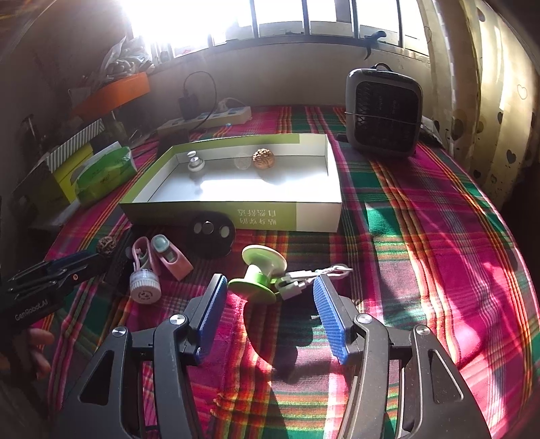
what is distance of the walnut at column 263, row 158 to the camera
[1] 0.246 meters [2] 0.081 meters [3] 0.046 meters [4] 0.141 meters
[1]
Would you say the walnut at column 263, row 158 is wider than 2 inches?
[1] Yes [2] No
[2]
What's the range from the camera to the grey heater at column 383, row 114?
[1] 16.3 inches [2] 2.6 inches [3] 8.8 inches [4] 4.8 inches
[3]
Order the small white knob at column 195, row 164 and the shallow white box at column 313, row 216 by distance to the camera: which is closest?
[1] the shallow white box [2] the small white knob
[1]
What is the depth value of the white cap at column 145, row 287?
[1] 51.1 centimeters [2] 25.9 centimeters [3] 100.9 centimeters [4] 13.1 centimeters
[4]
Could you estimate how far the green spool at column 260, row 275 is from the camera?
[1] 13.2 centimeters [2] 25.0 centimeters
[1]
